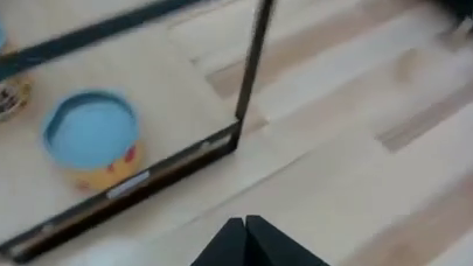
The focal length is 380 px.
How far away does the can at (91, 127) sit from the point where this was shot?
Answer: The camera is 27 cm from the can at (91, 127).
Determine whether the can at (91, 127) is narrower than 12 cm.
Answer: Yes.
